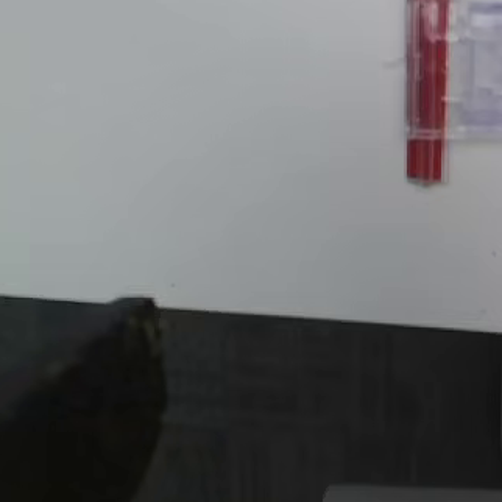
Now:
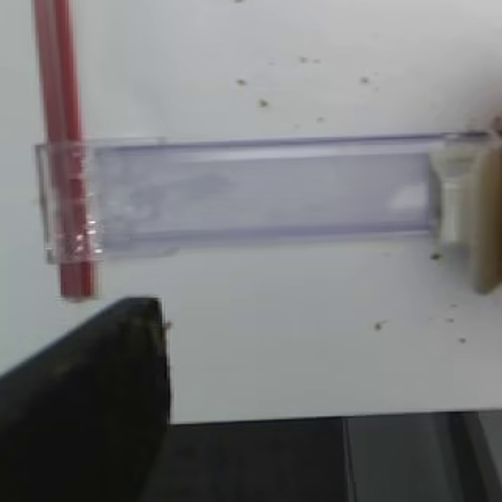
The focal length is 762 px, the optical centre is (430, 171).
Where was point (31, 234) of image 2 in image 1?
[381, 102]
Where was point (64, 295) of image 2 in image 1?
[411, 176]
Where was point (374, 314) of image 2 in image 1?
out of view
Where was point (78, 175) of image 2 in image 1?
[443, 35]
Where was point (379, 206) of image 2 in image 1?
out of view
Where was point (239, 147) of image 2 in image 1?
out of view
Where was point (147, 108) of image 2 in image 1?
out of view
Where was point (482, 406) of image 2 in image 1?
out of view
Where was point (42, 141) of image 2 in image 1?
out of view
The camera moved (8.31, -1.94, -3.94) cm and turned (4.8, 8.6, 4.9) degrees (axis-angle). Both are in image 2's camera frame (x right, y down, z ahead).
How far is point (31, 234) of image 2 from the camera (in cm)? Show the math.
Match in image 1: (381, 102)
Lens distortion: small
Without the rotation = (381, 102) rotated by (-4.8, -8.6, -4.9) degrees = (262, 175)
Disparity in x = 262 - 31 = 231 px
Pixels from centre = 262 - 430 = -168 px
Depth = (focal length * move right - pixels from centre * move ahead) / disparity = (762 * 8.31 - (-168) * (-3.94)) / 231 = (6332.22 - 661.92) / 231 = 5670.3 / 231 = 24.5 cm
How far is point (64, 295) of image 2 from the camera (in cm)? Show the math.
Match in image 1: (411, 176)
Lens distortion: small
Without the rotation = (411, 176) rotated by (-4.8, -8.6, -4.9) degrees = (298, 247)
Disparity in x = 298 - 64 = 234 px
Pixels from centre = 298 - 430 = -132 px
Depth = (focal length * move right - pixels from centre * move ahead) / disparity = (762 * 8.31 - (-132) * (-3.94)) / 234 = (6332.22 - 520.08) / 234 = 5812.14 / 234 = 24.8 cm
